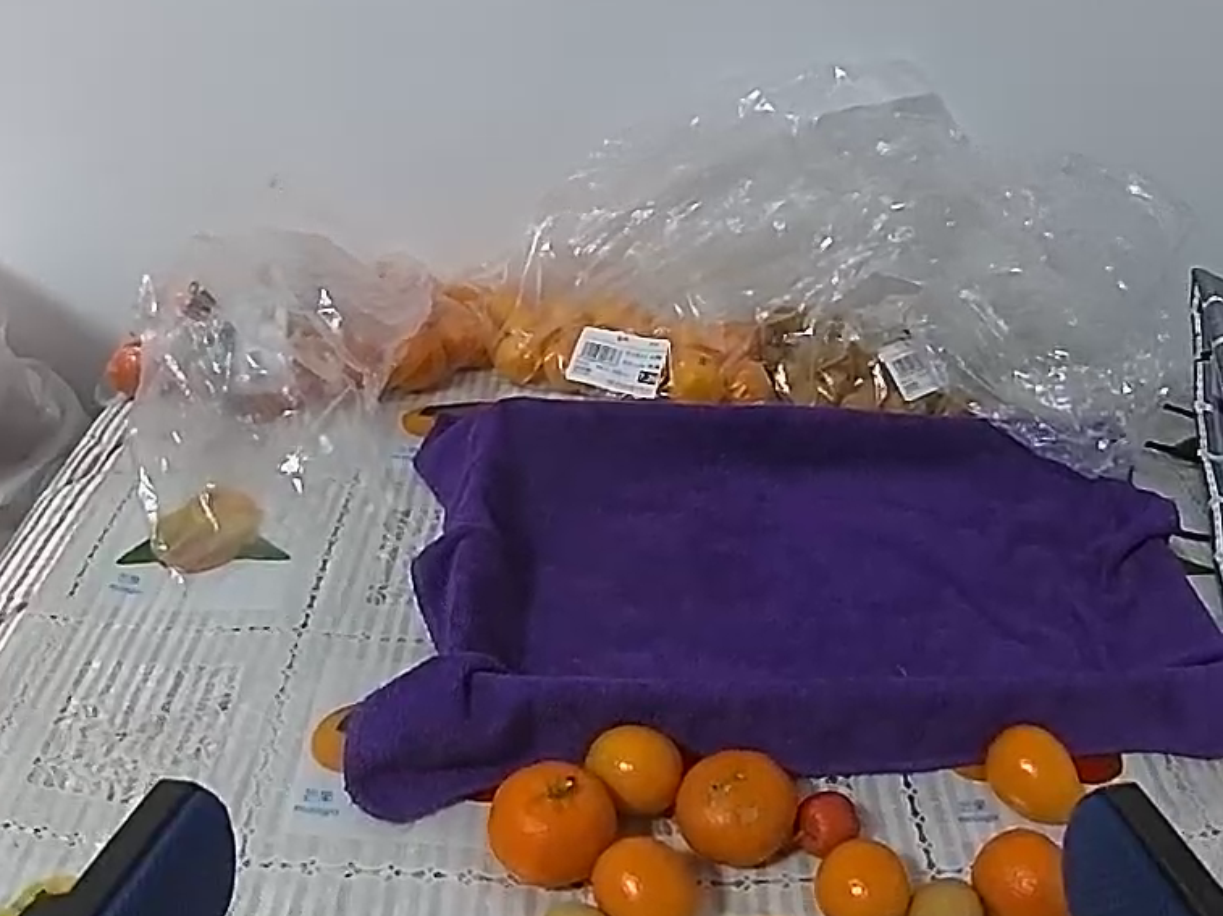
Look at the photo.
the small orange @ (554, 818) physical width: 3.9cm
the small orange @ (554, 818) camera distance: 30.5cm
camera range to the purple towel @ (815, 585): 45.4cm
